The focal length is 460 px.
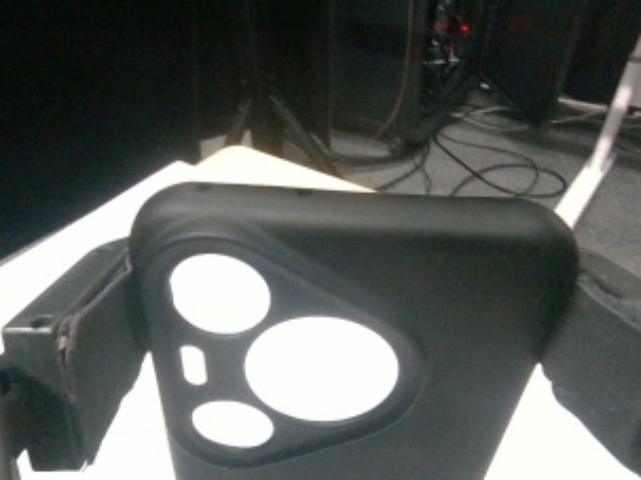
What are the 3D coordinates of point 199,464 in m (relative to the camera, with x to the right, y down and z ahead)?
(-0.026, 0.049, 0.099)

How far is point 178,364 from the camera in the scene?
0.286 feet

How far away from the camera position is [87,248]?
45.6cm

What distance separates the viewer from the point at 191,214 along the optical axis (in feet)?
0.247

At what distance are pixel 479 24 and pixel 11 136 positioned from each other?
5.458 feet

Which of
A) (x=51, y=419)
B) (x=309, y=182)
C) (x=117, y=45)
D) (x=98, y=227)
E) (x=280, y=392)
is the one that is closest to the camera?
(x=51, y=419)

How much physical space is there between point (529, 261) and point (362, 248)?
0.027m

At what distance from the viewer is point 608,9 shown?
5.540 feet

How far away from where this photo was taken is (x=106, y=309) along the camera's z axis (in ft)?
0.241

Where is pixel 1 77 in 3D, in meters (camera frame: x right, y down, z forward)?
(-0.692, -0.353, 0.941)

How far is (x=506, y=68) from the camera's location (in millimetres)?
1773

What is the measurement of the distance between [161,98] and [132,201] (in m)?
0.934

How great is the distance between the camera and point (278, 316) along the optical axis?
0.265 feet

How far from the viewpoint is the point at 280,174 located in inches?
22.77

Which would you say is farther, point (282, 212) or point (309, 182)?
point (309, 182)

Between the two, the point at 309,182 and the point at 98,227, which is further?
the point at 309,182

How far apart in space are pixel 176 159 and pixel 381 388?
1491mm

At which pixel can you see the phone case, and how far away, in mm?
(339, 341), 83 mm
